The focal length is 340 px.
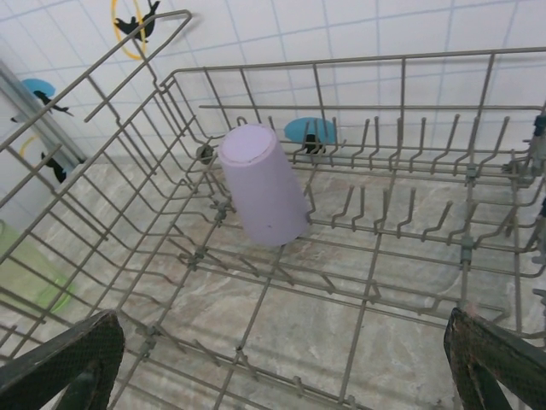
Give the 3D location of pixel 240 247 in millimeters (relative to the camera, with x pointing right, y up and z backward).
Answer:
(-51, -59, -469)

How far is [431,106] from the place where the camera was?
1.504 ft

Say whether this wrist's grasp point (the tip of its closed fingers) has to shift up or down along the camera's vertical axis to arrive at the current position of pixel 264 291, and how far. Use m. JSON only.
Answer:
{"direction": "down", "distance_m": 0.062}

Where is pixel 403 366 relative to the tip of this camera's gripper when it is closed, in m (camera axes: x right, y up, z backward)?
(0.121, -0.122, -0.227)

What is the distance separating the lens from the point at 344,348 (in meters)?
0.347

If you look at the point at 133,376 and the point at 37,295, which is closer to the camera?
the point at 133,376

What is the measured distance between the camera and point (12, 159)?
2.186 ft

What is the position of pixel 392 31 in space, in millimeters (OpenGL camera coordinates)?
(141, 211, -401)

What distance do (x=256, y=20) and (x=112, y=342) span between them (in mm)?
445

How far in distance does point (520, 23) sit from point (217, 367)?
502mm

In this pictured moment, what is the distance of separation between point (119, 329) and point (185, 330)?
340mm

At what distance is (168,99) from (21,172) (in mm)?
374

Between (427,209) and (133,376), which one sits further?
(427,209)

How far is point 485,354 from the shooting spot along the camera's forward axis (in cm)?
7.6

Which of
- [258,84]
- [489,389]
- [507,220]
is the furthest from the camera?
[258,84]

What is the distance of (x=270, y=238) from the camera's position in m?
0.388

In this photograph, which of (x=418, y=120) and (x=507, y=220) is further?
(x=418, y=120)

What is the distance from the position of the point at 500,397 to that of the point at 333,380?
0.282m

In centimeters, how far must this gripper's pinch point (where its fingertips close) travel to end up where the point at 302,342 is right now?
29.1

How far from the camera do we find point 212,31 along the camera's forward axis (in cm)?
46.4

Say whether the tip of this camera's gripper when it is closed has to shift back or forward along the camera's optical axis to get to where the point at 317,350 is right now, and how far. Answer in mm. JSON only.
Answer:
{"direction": "forward", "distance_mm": 257}

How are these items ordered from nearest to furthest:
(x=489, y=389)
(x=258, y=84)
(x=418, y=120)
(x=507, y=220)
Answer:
(x=489, y=389) < (x=507, y=220) < (x=418, y=120) < (x=258, y=84)

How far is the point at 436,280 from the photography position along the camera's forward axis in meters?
0.368

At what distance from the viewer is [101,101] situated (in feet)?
2.063

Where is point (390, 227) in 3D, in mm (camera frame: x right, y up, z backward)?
(146, -28, -427)

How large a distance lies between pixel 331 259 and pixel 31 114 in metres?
0.668

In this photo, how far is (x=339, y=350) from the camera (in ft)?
1.137
